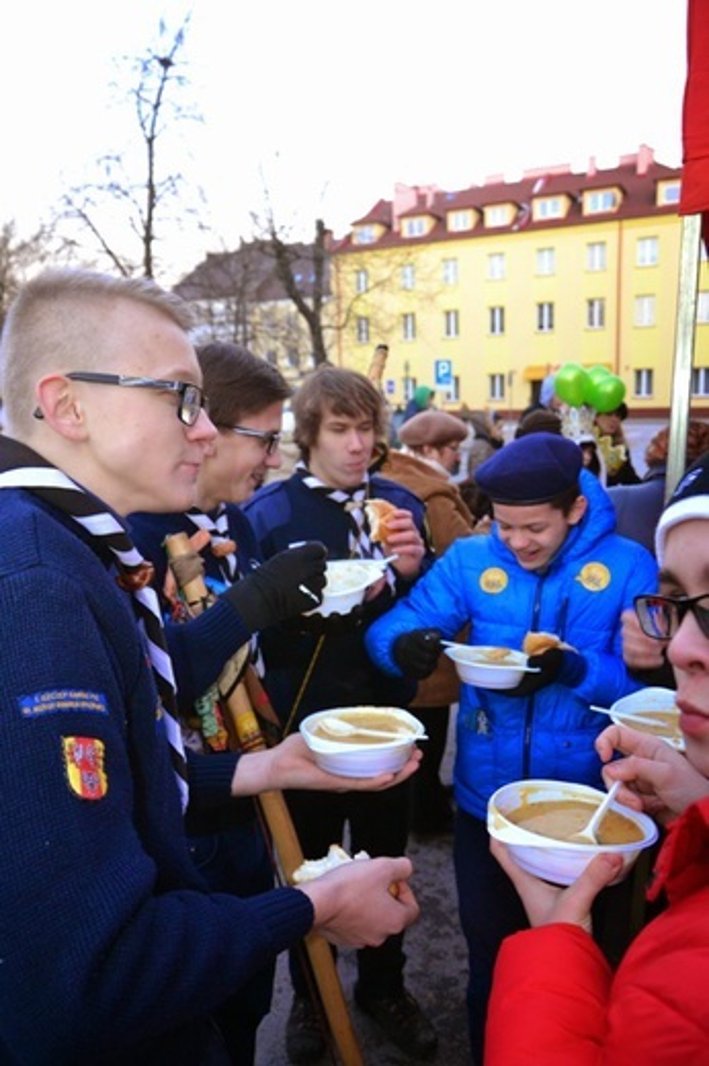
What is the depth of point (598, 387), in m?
6.877
